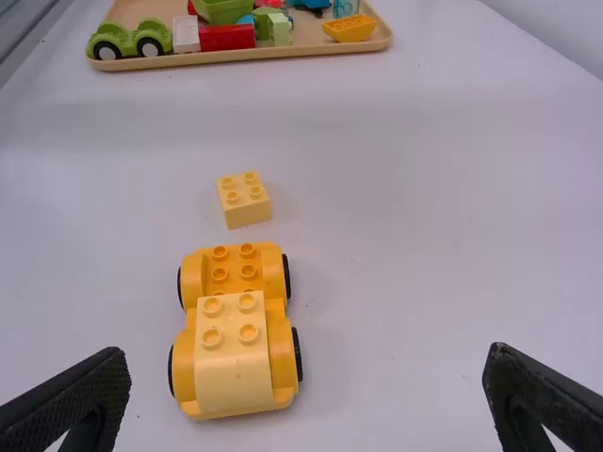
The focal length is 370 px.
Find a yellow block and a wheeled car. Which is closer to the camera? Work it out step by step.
Yellow block: at (246, 200), depth ≈ 25.4 cm
Wheeled car: at (234, 362), depth ≈ 15.9 cm
Compare the depths: 15.9 < 25.4
Answer: wheeled car
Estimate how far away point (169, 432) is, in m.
0.17
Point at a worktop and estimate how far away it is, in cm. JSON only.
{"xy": [405, 236], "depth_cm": 25.6}
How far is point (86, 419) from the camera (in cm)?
8.2
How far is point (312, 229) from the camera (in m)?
0.26
